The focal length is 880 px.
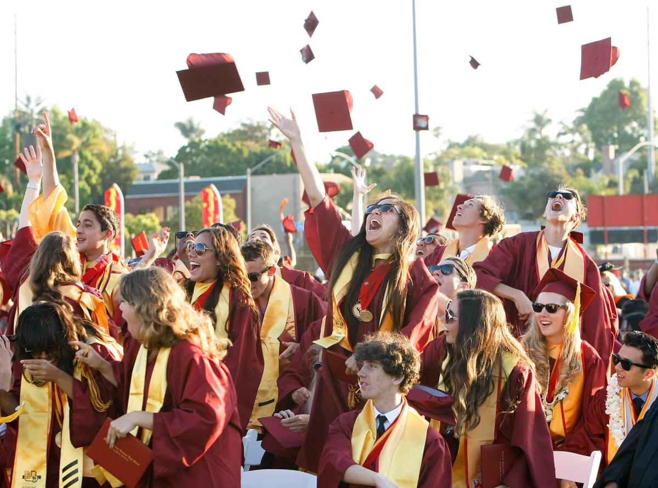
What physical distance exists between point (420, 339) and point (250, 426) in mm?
1502

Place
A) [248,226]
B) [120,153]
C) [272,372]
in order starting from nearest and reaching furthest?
1. [272,372]
2. [248,226]
3. [120,153]

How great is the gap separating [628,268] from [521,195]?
26.3m

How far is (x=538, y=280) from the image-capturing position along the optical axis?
6391 millimetres

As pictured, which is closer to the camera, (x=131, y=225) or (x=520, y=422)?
(x=520, y=422)

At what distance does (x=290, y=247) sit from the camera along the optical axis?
10.7 meters

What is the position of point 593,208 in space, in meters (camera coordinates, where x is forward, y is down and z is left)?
(32.72, -1.32, -9.83)

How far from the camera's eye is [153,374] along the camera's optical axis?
3.76 meters

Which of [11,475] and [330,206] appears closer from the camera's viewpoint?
[11,475]

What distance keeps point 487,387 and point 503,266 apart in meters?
2.28

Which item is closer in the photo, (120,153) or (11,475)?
(11,475)

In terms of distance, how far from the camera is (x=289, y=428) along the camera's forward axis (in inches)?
202

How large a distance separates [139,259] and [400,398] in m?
5.36

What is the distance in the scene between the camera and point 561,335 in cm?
534

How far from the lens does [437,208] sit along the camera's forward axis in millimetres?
46125

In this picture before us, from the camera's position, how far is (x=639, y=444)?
396 cm

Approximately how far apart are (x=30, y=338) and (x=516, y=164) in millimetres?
76640

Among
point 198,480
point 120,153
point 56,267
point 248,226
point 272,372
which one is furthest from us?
point 120,153

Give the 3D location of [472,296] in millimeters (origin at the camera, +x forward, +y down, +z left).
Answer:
(4496, 266, -735)

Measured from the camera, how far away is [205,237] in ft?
17.6

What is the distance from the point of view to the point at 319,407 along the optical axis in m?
5.02

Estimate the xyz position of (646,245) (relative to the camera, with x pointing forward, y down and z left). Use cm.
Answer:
(3250, 4, -1173)

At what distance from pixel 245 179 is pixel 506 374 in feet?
184
